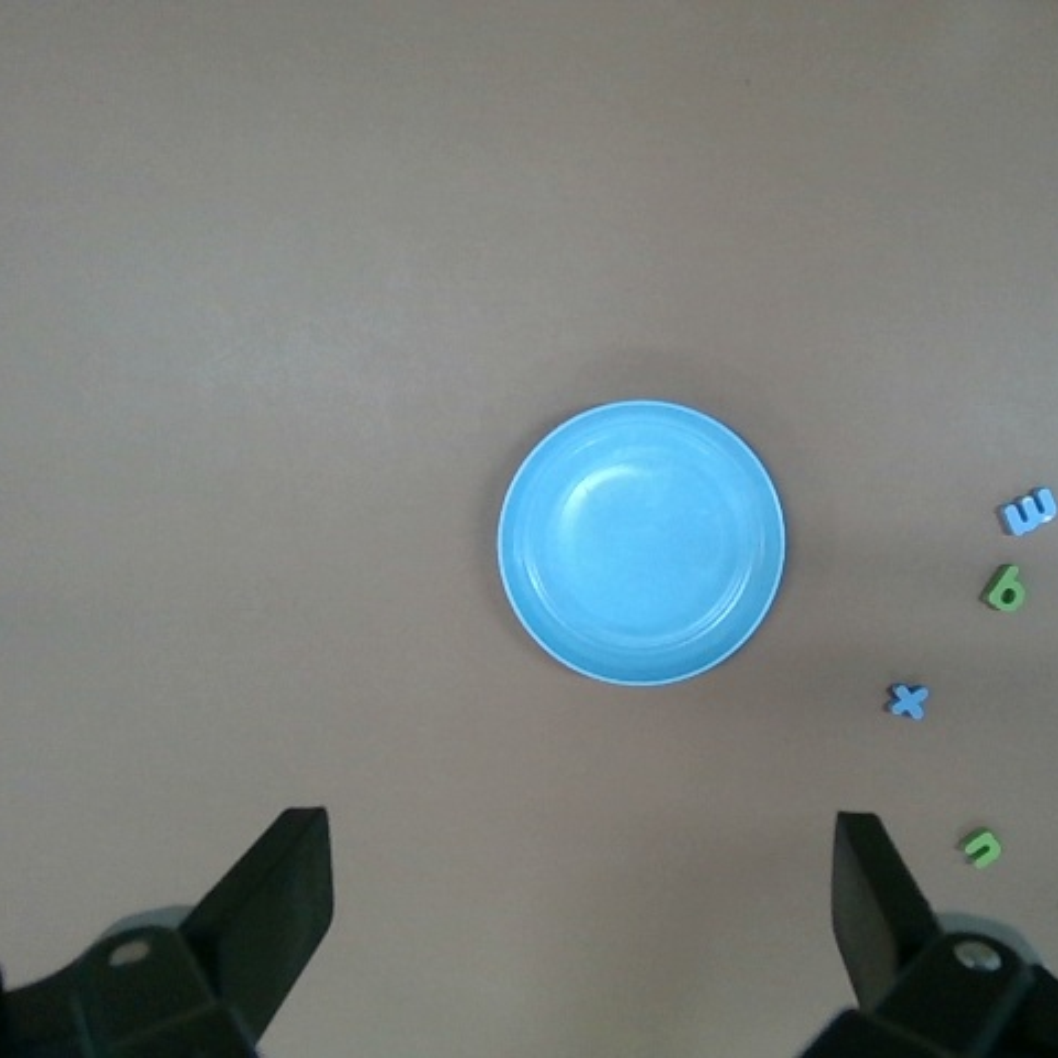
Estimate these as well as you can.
Operator: Give me the width of the blue plate, please. (Unit: centimeters)
Robot: 20.1cm
Operator: Depth estimate for the blue plate, please. (Unit: centimeters)
Robot: 61.5cm
